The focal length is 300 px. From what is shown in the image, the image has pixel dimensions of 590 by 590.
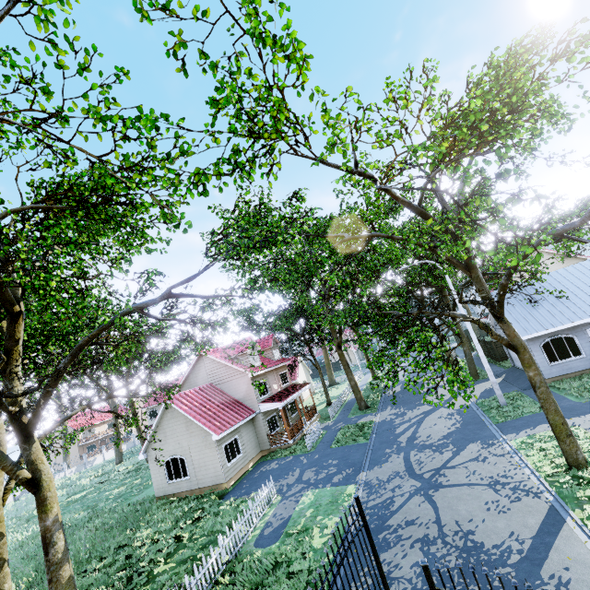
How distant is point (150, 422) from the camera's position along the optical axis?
165ft

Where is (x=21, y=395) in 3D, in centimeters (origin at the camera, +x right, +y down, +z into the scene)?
(-796, 291, 859)

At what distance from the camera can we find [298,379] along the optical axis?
141 ft

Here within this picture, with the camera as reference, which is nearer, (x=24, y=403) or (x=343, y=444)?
(x=24, y=403)

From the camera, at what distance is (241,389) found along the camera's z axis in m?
24.7

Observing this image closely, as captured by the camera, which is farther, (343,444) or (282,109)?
(343,444)

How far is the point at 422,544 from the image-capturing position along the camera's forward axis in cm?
929

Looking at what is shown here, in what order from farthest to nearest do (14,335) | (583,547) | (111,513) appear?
(111,513), (14,335), (583,547)

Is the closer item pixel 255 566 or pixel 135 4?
pixel 135 4

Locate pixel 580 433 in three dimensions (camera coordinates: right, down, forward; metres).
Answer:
(11.86, 5.77, 12.26)

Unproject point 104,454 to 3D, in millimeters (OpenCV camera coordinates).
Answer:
(-33939, 28351, 52594)

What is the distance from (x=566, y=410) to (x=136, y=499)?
28544 millimetres

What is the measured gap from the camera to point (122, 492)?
26.0 metres

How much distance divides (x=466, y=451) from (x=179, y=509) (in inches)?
630

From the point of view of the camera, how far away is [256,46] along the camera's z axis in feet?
15.6

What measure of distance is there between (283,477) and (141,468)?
24.7 metres

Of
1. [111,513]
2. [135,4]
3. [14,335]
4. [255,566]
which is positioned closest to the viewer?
[135,4]

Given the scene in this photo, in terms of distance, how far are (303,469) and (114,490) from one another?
21.5 metres

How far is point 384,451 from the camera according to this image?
677 inches

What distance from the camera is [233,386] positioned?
81.8ft

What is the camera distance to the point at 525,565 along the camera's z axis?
7496mm

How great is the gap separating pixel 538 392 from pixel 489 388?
12837 millimetres

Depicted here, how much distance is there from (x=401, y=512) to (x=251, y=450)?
1396 centimetres
